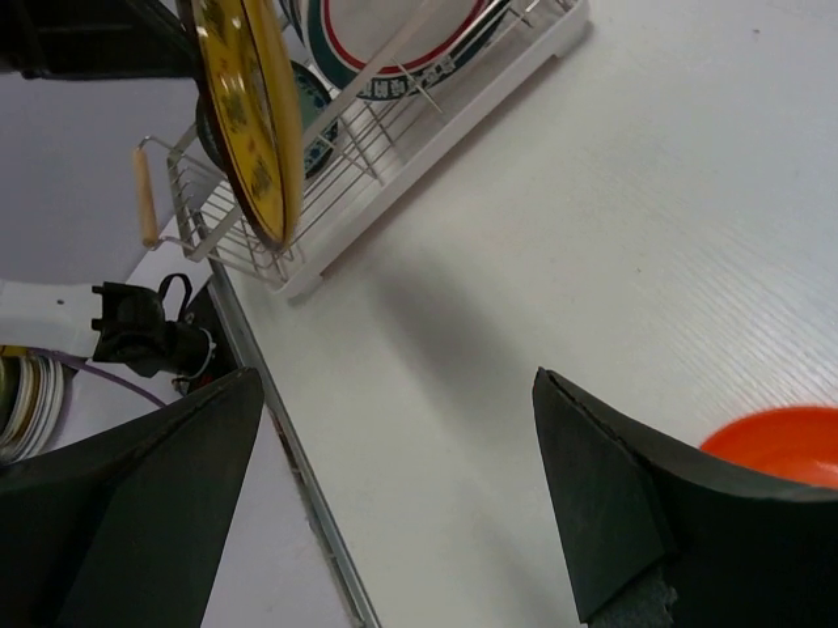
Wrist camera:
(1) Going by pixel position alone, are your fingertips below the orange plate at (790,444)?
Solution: no
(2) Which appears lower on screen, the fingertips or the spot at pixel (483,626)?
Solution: the spot at pixel (483,626)
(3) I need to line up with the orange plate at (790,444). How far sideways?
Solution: 219 mm to the right
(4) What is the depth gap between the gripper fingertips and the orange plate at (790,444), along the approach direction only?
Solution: 49 mm
